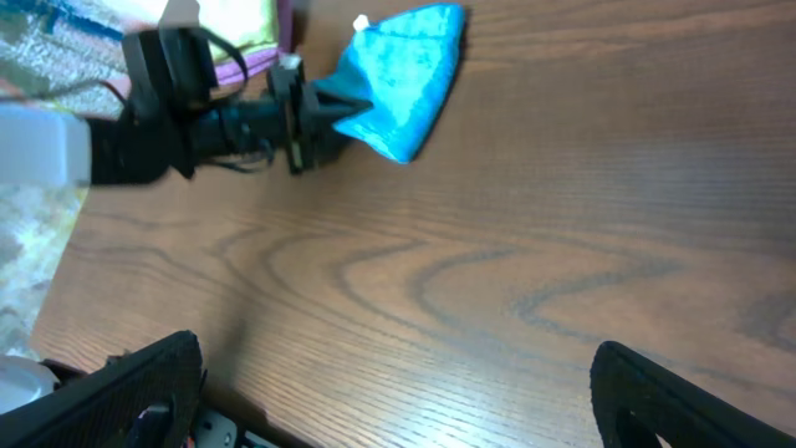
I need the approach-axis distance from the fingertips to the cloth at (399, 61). 0.386 m.
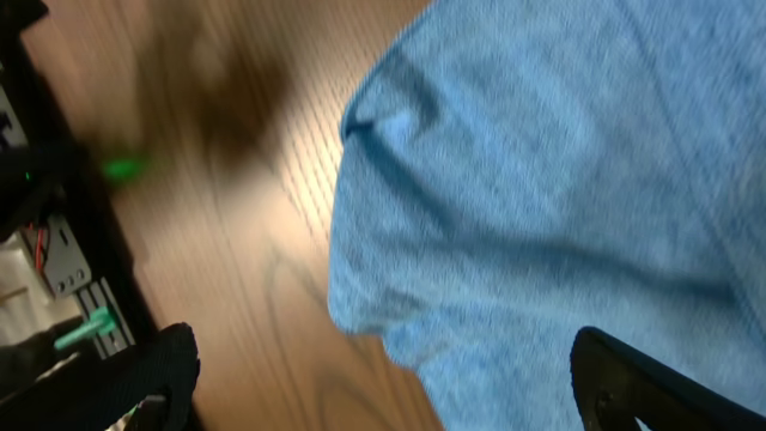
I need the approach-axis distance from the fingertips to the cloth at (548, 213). 0.113 m.
